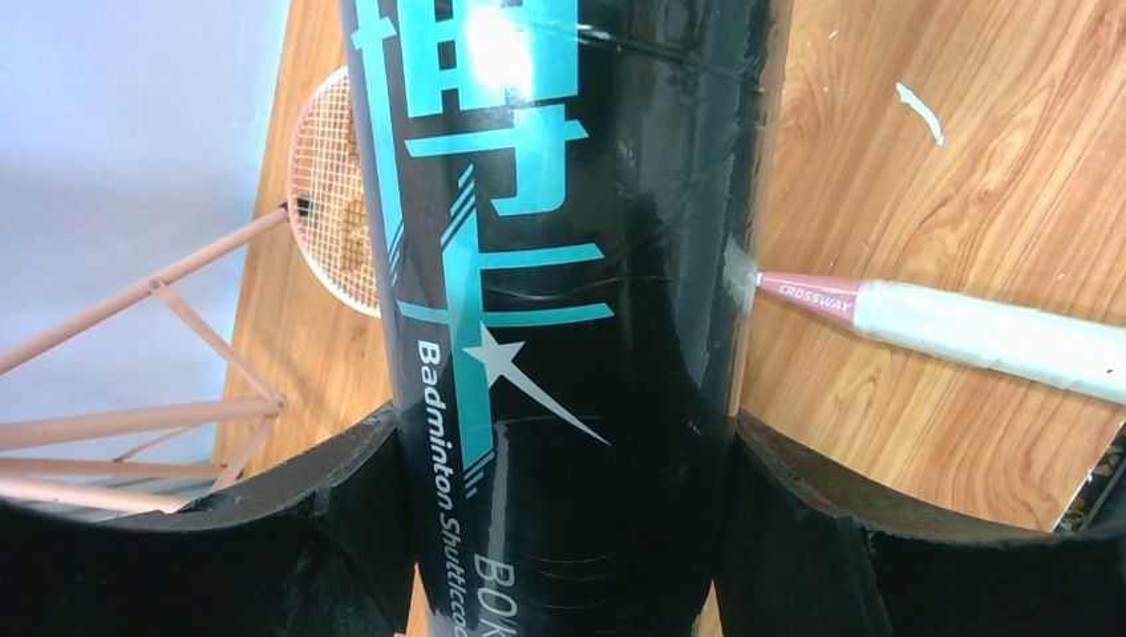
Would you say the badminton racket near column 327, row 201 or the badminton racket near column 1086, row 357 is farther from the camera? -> the badminton racket near column 327, row 201
